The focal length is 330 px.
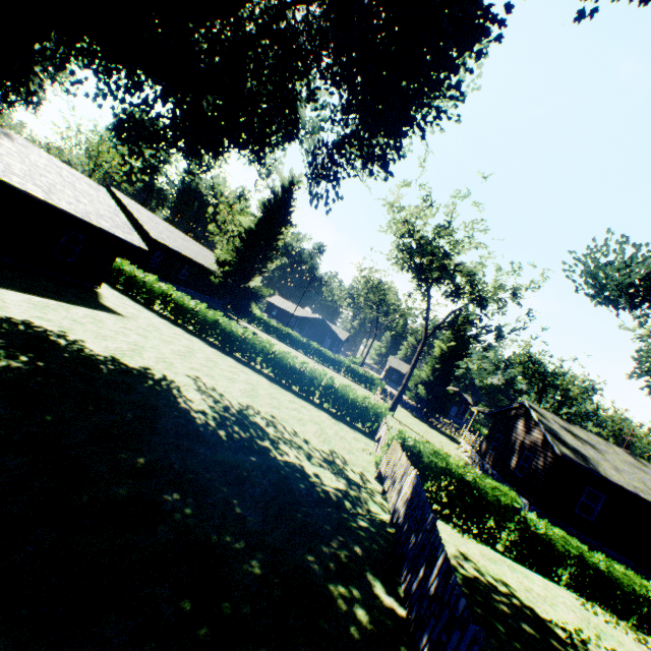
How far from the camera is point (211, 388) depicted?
1350cm

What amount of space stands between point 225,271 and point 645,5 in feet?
121

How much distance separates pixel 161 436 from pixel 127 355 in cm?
562

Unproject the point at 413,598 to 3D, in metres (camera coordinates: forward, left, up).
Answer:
(4.91, -1.33, -4.12)

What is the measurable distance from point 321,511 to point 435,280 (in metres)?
30.3

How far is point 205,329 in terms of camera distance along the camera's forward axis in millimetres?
22250

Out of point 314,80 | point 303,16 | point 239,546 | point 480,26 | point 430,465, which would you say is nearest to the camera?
point 239,546

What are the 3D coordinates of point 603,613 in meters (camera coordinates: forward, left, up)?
(8.30, -7.10, -7.36)

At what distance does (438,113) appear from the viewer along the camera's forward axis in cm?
977

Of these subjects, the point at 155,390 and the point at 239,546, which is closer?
the point at 239,546

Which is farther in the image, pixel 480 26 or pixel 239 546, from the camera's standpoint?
pixel 480 26

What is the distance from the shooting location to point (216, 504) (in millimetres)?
6047

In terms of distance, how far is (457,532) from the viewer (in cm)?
1095

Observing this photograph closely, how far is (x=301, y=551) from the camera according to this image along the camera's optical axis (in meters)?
5.38

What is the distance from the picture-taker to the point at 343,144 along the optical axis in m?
14.6

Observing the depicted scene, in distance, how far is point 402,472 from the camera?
30.3ft

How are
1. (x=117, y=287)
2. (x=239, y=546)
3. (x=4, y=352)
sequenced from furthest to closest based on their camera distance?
(x=117, y=287), (x=4, y=352), (x=239, y=546)

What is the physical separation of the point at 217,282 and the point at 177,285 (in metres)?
4.37

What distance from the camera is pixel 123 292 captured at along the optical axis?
23234mm

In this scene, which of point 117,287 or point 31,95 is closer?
point 117,287

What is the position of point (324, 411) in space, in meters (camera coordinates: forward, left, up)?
(19.80, 0.03, -5.23)

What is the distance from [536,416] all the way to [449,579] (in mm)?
21229

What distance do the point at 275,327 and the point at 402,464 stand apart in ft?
130
